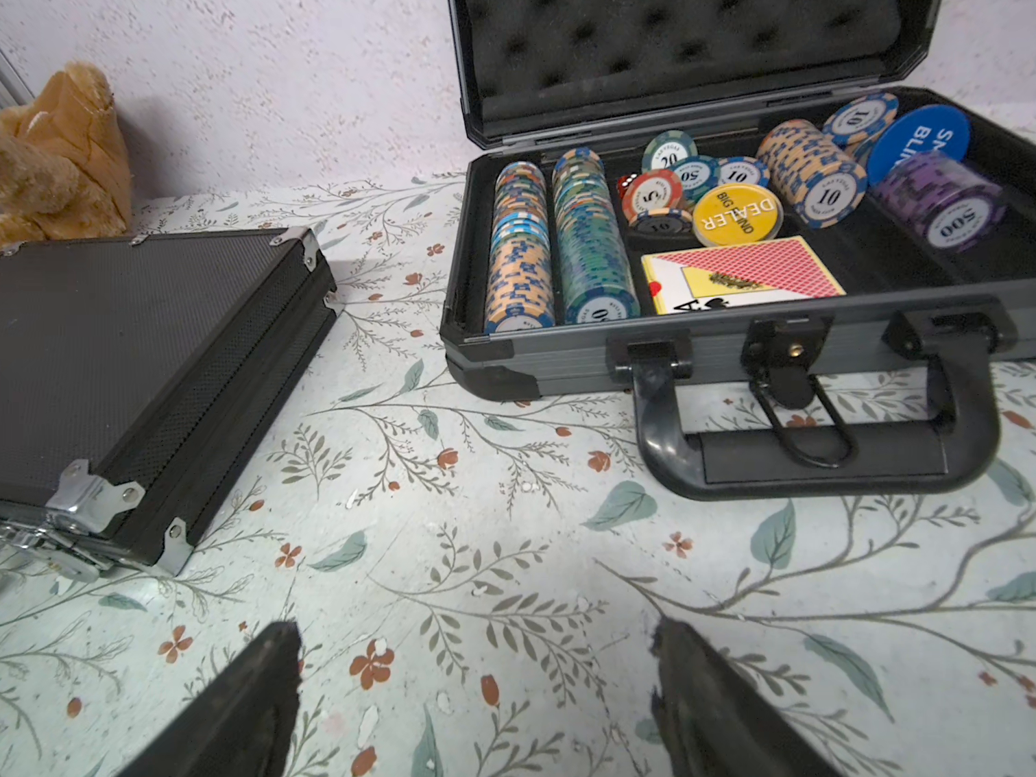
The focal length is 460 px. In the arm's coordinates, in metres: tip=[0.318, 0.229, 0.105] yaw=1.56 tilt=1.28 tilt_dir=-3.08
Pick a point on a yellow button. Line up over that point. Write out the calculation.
Yellow button: pixel (738, 212)
Going straight down, the gripper lands at: (537, 752)
Error right in the image ≈ 0.151 m
Error up in the image ≈ 0.249 m
Image right, in the arm's axes = (cos(yaw), sin(yaw)) = (cos(1.56), sin(1.56)) = (0.011, 1.000)
Image up, in the arm's axes = (-sin(yaw), cos(yaw)) = (-1.000, 0.011)
Move = error right × image right + error up × image up = 0.151 × (0.011, 1.000) + 0.249 × (-1.000, 0.011) = (-0.247, 0.154) m
New position = tip + move = (0.318, 0.229) + (-0.247, 0.154) = (0.071, 0.383) m
Distance to move = √((-0.247)² + 0.154²) = 0.291 m
Lined up already (within 0.02 m)? 0.291 ≥ 0.02, so no
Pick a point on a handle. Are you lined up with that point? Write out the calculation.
Handle: pixel (925, 455)
Going straight down, the gripper lands at: (537, 752)
Error right in the image ≈ 0.162 m
Error up in the image ≈ 0.082 m
Image right, in the arm's axes = (cos(yaw), sin(yaw)) = (cos(1.56), sin(1.56)) = (0.011, 1.000)
Image up, in the arm's axes = (-sin(yaw), cos(yaw)) = (-1.000, 0.011)
Move = error right × image right + error up × image up = 0.162 × (0.011, 1.000) + 0.082 × (-1.000, 0.011) = (-0.080, 0.163) m
New position = tip + move = (0.318, 0.229) + (-0.080, 0.163) = (0.238, 0.392) m
Distance to move = √((-0.080)² + 0.163²) = 0.182 m
Lined up (within 0.02 m)? 0.182 ≥ 0.02, so no
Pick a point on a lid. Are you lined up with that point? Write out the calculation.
Lid: pixel (568, 55)
Going straight down, the gripper lands at: (537, 752)
Error right in the image ≈ 0.069 m
Error up in the image ≈ 0.383 m
Image right, in the arm's axes = (cos(yaw), sin(yaw)) = (cos(1.56), sin(1.56)) = (0.011, 1.000)
Image up, in the arm's axes = (-sin(yaw), cos(yaw)) = (-1.000, 0.011)
Move = error right × image right + error up × image up = 0.069 × (0.011, 1.000) + 0.383 × (-1.000, 0.011) = (-0.382, 0.073) m
New position = tip + move = (0.318, 0.229) + (-0.382, 0.073) = (-0.064, 0.302) m
Distance to move = √((-0.382)² + 0.073²) = 0.389 m
Lined up (within 0.02 m)? 0.389 ≥ 0.02, so no
